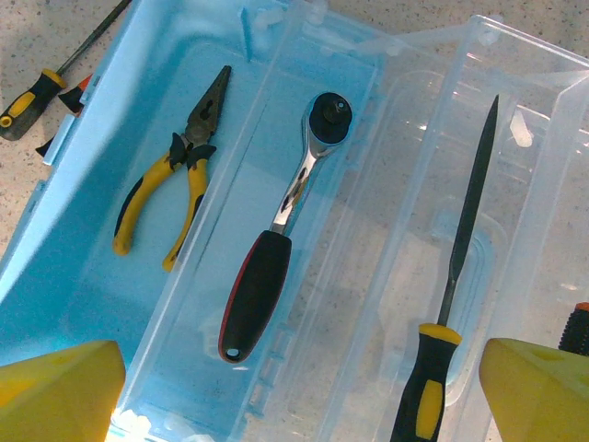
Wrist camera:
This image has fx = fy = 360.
Query: Which side edge, left or right, would the pliers at (196, 180) leave the frame through if it took the longest horizontal path out?
Result: right
Query: If the gripper moved right, as seen from its wrist camera, would that carry it toward the pliers at (196, 180)?
Result: no
